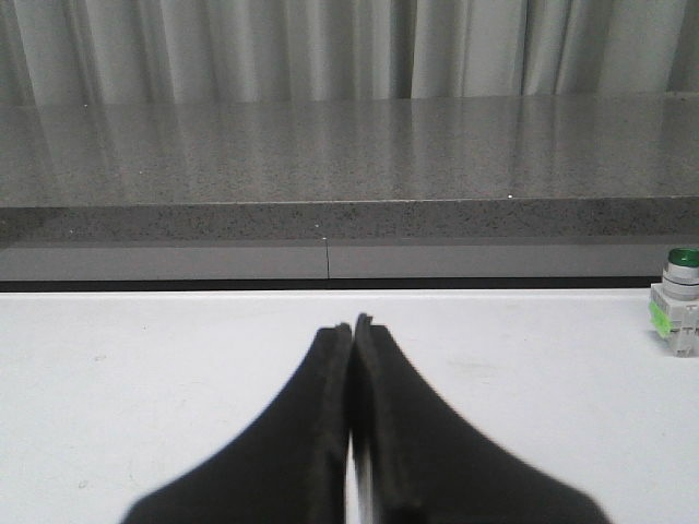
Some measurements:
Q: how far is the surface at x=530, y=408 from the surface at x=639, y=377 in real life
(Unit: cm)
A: 9.5 cm
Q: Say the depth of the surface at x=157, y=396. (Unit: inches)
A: 15.9 in
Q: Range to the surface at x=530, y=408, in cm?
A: 37.7 cm
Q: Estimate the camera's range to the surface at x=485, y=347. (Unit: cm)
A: 44.6 cm
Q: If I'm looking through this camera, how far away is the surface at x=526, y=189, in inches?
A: 20.4 in
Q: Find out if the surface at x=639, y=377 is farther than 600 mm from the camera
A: No
